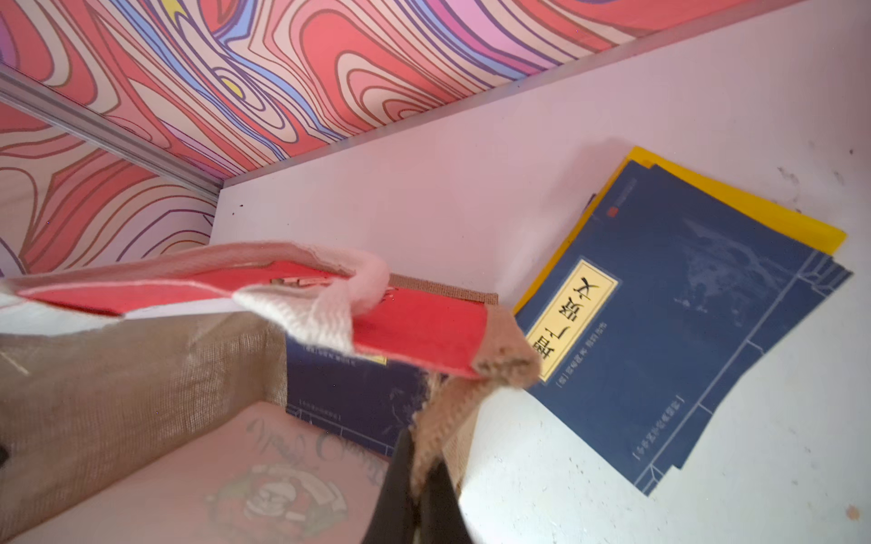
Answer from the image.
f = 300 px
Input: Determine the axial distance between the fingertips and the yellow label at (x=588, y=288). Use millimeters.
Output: 154 mm
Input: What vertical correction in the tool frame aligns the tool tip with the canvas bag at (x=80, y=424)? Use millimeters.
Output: 104 mm down
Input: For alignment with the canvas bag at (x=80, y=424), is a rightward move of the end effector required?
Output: no
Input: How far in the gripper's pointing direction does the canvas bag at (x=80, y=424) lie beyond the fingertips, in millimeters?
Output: 87 mm
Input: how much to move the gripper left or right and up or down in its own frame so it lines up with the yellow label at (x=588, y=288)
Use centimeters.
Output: 13.4 cm to the right, then 3.4 cm down
